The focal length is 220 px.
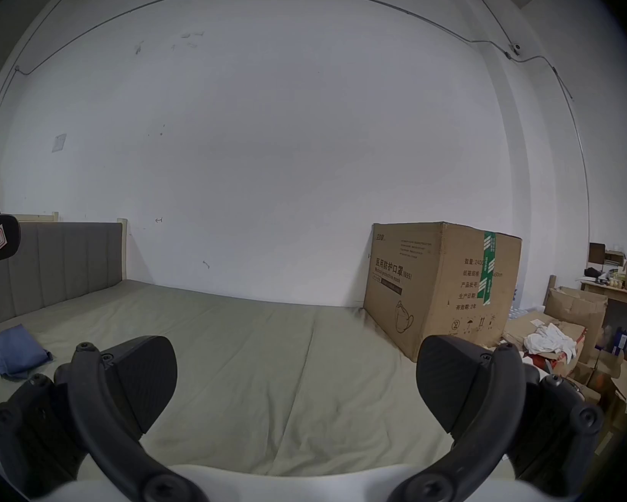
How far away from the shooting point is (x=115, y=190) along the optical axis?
965mm

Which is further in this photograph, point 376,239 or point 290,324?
point 376,239

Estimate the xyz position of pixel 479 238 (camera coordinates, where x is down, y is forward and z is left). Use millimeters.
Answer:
(-33, 642, -607)

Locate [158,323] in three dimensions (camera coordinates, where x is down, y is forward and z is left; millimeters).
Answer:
(288, 655, 580)

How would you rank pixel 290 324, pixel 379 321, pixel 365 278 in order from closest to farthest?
pixel 290 324 → pixel 379 321 → pixel 365 278

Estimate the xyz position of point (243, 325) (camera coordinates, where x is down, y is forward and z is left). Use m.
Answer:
(0.305, 0.818, 0.278)

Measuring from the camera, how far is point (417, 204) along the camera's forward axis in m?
1.238

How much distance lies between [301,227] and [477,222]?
131.3 centimetres

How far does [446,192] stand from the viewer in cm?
125.7

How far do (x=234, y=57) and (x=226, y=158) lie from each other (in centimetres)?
76.4

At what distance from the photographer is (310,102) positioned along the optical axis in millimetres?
1084

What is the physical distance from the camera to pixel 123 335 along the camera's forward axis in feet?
1.634

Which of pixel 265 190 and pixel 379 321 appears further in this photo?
pixel 265 190

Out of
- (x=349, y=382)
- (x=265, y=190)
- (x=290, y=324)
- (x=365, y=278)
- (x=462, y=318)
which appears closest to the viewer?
(x=349, y=382)

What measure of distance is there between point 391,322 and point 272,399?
62.5 centimetres

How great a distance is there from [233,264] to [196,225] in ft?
1.012

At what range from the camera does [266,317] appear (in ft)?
3.094

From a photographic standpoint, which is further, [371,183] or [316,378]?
[371,183]

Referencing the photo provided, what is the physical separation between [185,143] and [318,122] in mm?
802

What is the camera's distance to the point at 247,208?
1113 millimetres

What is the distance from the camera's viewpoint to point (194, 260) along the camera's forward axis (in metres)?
1.098

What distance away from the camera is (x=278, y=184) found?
1121 millimetres

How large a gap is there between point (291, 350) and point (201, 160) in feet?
3.540
